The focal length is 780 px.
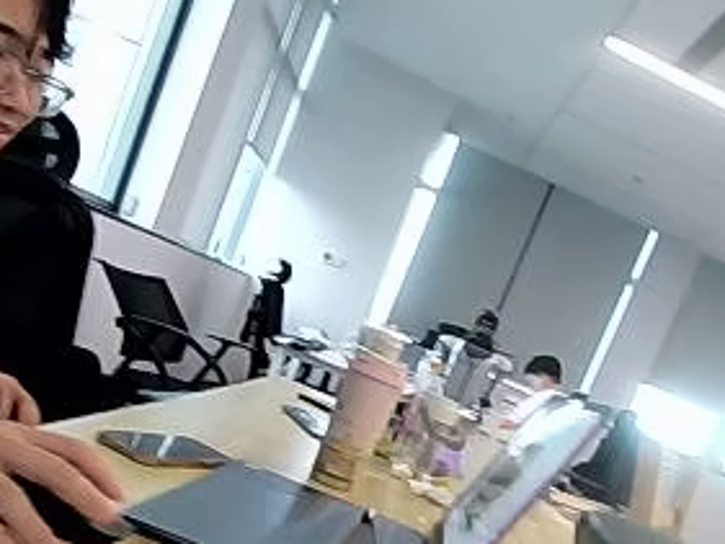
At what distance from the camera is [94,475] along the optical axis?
494 mm

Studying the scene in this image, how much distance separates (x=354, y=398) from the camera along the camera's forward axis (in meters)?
0.919

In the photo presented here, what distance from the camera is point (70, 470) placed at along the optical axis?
1.558 ft

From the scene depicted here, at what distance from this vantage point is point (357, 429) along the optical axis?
2.989 ft
